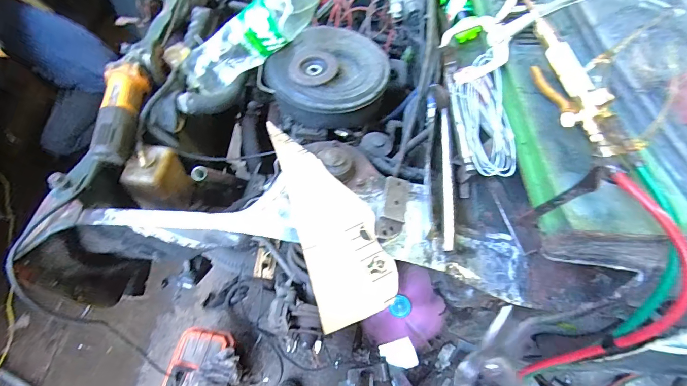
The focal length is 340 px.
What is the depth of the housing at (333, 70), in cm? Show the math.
Opposite edges: (262, 77), (389, 77)
Physical span ≈ 26.6 cm
Apparent span = 389 − 262 = 127 px
Distance = focal length × physical span / apparent span = 340 × 26.6 / 127 = 71.2 cm
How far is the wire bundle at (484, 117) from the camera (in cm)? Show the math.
Opposite edges: (480, 54), (505, 177)
Physical span ≈ 21.0 cm
Apparent span = √((505 − 480)² + (177 − 54)²) = 126 px
Distance = focal length × physical span / apparent span = 340 × 21.0 / 126 = 56.7 cm
